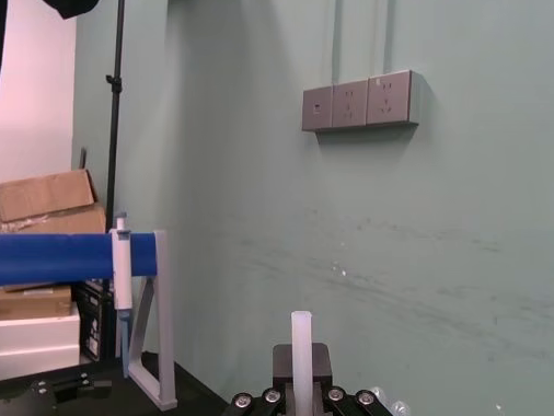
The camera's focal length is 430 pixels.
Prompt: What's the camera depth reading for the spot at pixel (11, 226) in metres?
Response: 1.62 m or so.

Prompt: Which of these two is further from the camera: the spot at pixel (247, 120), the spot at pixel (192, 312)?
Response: The spot at pixel (192, 312) is further away.

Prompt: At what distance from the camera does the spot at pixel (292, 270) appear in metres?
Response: The depth is 1.00 m.

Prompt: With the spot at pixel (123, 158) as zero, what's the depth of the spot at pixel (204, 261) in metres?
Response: That's about -0.53 m.

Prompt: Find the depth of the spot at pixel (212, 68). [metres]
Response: I'd estimate 1.28 m.

